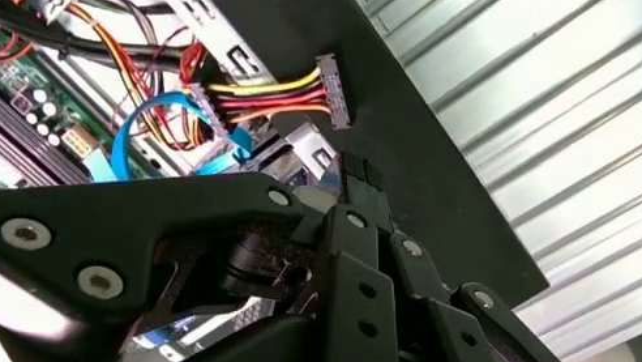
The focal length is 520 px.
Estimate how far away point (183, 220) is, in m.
0.09
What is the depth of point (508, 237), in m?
0.21
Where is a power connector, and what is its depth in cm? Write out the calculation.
Position in the image: (333, 90)
Opposite edges: (325, 55), (343, 128)
Size in the image = √((343 - 325)² + (128 - 55)²) = 75 px
Real size ≈ 2.3 cm
Distance = focal length · real size / size in the image = 520 · 2.3 / 75 = 15.9 cm
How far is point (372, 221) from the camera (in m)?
0.13
